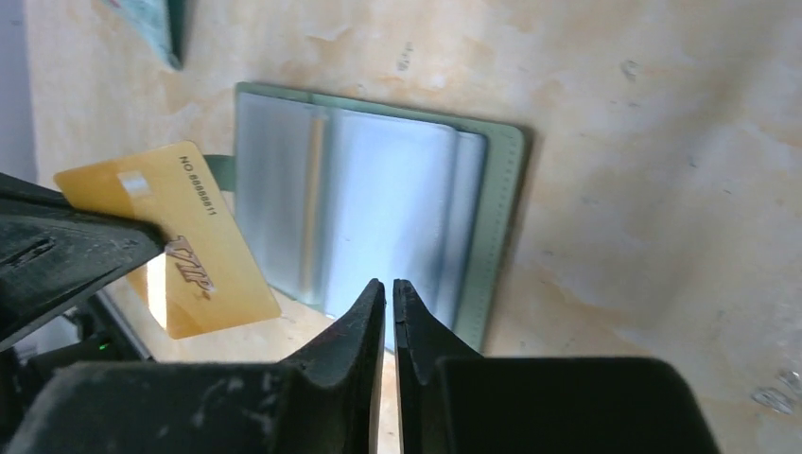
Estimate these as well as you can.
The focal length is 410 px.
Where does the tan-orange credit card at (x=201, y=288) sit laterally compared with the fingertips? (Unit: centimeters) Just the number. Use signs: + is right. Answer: -8.0
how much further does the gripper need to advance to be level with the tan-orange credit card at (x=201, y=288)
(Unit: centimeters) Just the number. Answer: 1.2
